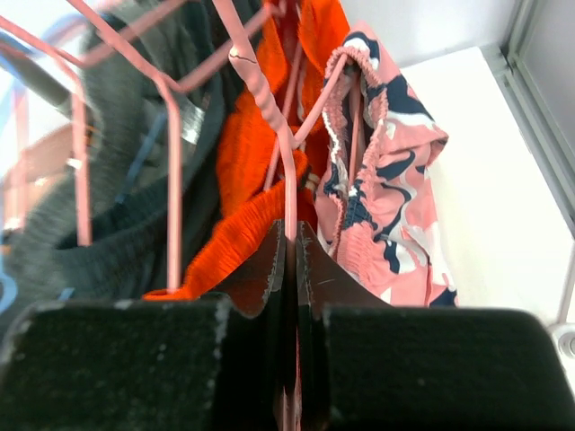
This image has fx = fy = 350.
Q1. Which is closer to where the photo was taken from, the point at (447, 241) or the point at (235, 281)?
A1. The point at (235, 281)

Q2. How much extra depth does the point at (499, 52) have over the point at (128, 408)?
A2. 0.572 m

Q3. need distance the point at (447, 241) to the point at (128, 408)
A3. 0.569 m

